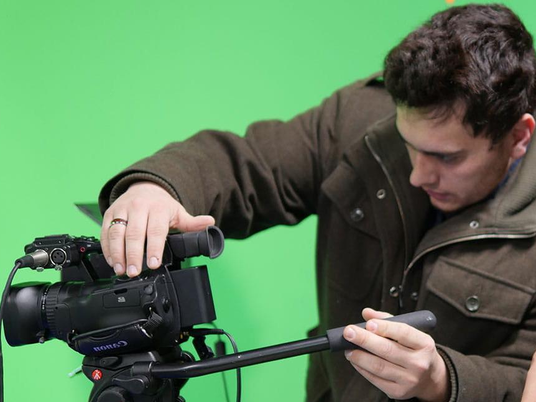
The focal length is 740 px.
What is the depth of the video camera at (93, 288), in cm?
98.6
